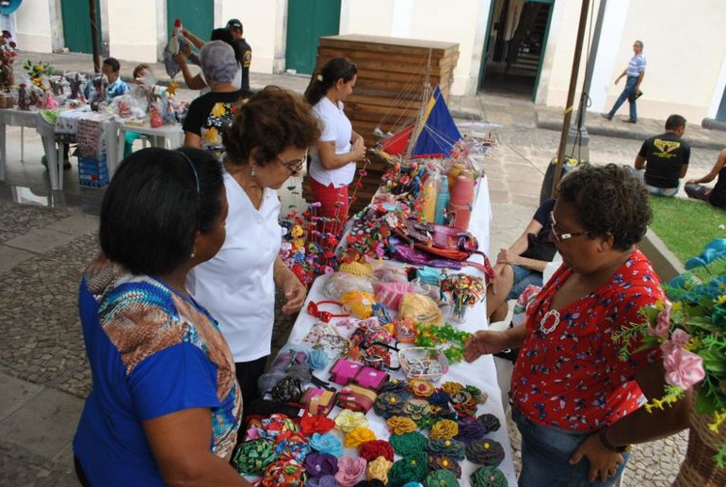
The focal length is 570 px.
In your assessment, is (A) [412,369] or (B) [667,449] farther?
(B) [667,449]

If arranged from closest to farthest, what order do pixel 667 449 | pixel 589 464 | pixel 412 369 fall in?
1. pixel 589 464
2. pixel 412 369
3. pixel 667 449

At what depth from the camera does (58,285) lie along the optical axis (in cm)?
427

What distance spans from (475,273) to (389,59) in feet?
7.96

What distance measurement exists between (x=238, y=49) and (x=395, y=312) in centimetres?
550

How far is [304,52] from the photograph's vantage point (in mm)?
14916

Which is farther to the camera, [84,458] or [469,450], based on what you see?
[469,450]

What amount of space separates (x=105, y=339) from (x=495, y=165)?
8.40 meters

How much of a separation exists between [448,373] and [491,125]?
307 cm

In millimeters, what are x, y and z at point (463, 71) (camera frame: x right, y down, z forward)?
(2491, -4259, 14027)

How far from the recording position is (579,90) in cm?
1399

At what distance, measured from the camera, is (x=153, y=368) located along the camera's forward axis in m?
1.07

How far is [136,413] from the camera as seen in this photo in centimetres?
112

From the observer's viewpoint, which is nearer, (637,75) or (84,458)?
(84,458)

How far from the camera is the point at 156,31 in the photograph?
15008 mm

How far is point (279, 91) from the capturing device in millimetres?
2098

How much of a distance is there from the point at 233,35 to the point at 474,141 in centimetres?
402

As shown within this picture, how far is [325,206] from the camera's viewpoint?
4.05 metres

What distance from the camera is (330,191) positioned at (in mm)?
4018

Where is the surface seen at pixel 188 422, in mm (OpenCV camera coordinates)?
(-331, 340, 1077)

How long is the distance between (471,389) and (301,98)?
50.8 inches

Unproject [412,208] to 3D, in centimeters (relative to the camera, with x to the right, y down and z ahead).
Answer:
(31, -22, 350)

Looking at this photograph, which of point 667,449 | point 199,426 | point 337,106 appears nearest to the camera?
point 199,426
